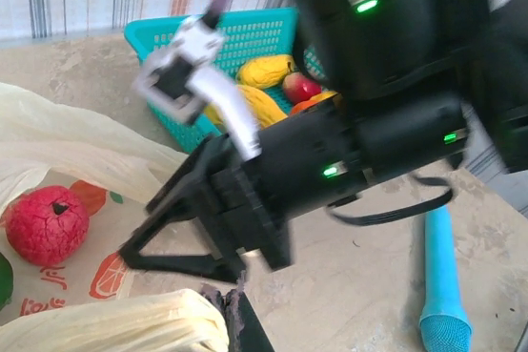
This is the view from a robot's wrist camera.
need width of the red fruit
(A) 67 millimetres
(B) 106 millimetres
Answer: (A)
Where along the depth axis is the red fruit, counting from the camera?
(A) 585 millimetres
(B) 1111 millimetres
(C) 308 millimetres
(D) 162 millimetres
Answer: (C)
